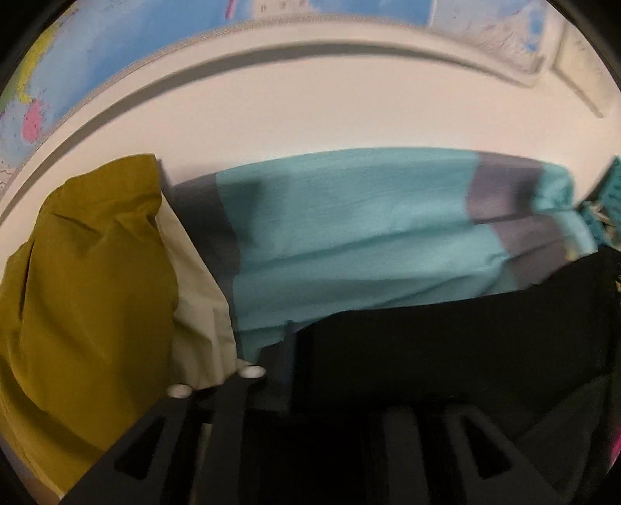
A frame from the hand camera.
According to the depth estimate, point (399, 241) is 0.17 metres from the camera.
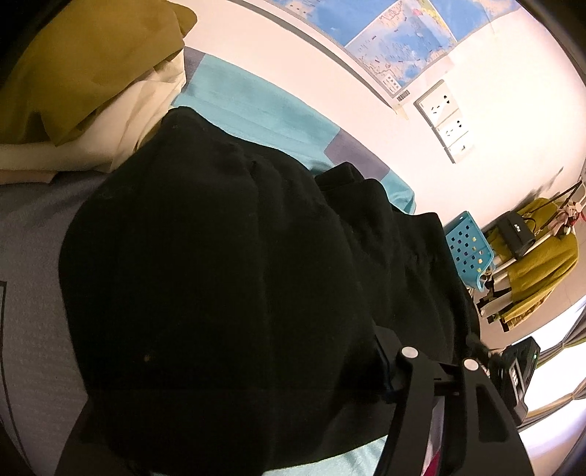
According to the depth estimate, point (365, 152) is 0.39 metres from the camera.
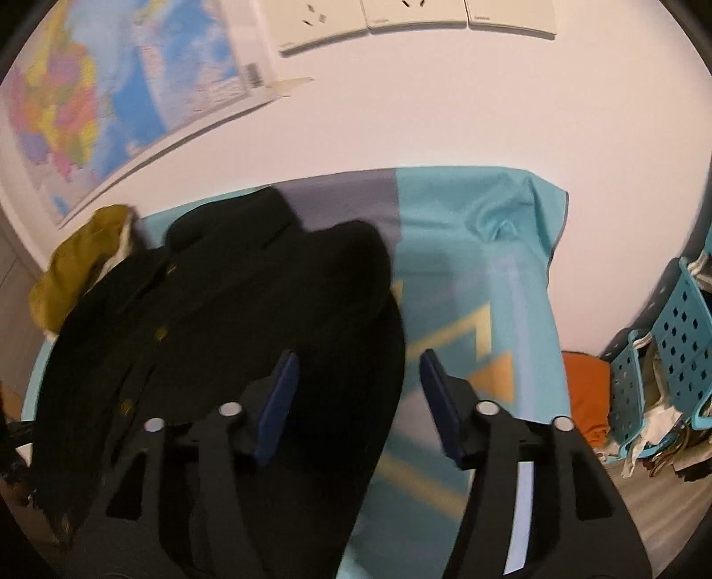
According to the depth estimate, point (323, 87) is 0.20 metres from the camera.
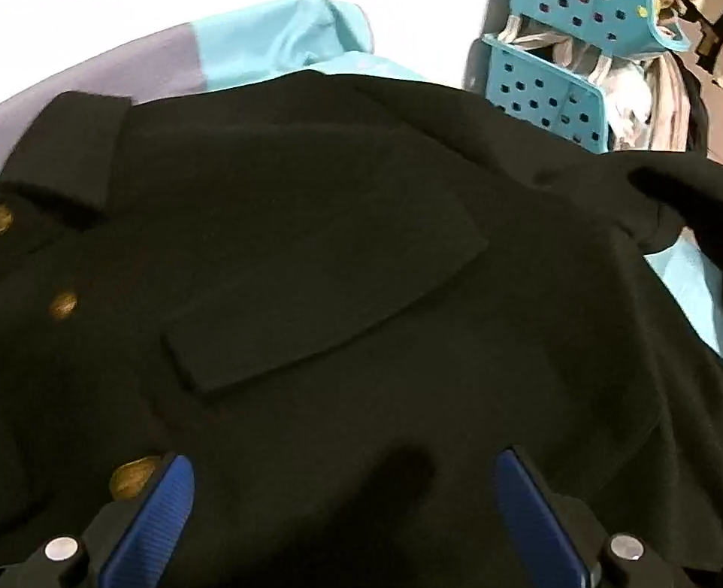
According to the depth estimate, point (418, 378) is 0.15 metres from the camera.
